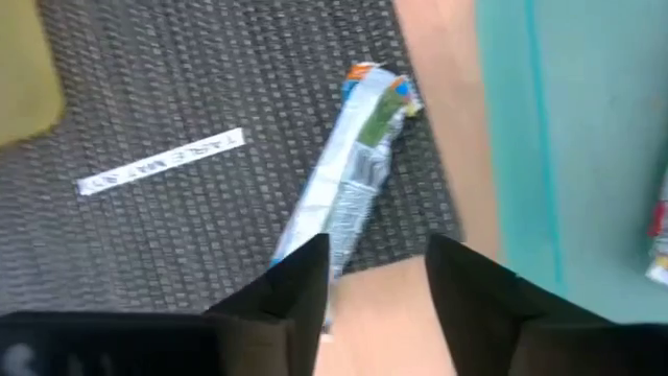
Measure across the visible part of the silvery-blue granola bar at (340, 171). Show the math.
Real span ≈ 3.3 cm
Endpoints: (317, 162), (380, 188)
Apparent span = √((380 − 317)² + (188 − 162)²) = 68 px
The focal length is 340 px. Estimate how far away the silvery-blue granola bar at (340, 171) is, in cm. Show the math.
Distance from the camera = focal length × real span / apparent span = 340 × 3.3 / 68 = 16.5 cm
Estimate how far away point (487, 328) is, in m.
0.067
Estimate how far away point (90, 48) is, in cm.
18.9
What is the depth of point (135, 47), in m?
0.186
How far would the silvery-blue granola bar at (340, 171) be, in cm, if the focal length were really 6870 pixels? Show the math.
Distance from the camera = focal length × real span / apparent span = 6870 × 3.3 / 68 = 333.4 cm
